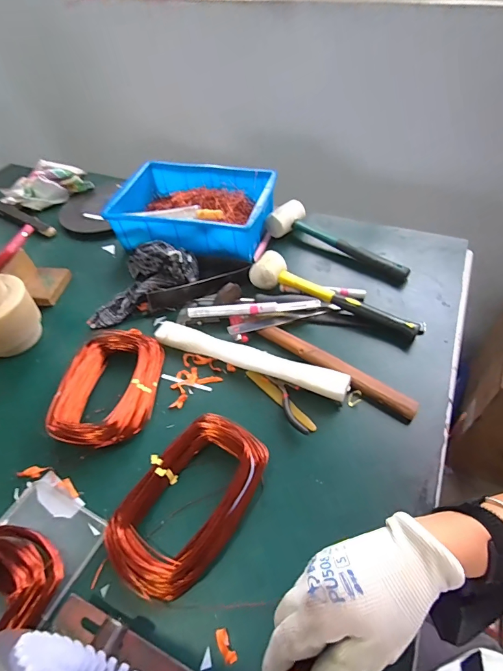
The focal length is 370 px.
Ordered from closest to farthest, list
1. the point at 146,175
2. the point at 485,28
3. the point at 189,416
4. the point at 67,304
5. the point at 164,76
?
1. the point at 189,416
2. the point at 67,304
3. the point at 146,175
4. the point at 485,28
5. the point at 164,76

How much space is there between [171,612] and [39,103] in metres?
1.67

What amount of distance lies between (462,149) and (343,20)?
0.58 m

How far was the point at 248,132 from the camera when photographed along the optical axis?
1293 millimetres

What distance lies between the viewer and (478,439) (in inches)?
41.00

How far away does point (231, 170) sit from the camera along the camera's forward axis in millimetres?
786

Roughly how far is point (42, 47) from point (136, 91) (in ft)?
1.06

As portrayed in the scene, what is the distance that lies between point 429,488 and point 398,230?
1.690 ft

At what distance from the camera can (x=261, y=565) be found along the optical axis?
38.4 cm

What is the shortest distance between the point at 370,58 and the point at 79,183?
2.857 feet

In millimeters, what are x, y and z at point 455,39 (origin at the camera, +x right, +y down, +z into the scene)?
(530, -765, 977)

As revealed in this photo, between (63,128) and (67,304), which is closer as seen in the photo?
(67,304)

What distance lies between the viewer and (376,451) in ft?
1.50

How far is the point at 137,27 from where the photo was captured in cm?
114.9

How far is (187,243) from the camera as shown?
71.2cm

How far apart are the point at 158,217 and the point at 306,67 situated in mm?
788

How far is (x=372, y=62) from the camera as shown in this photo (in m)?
1.08

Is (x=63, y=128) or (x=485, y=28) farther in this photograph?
(x=63, y=128)

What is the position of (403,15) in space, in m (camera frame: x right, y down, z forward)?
(0.383, -0.800, 0.954)

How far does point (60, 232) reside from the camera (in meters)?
0.85

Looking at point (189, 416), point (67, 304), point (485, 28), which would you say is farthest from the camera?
point (485, 28)

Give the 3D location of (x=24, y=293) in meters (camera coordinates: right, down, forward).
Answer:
(-0.347, -0.062, 0.592)
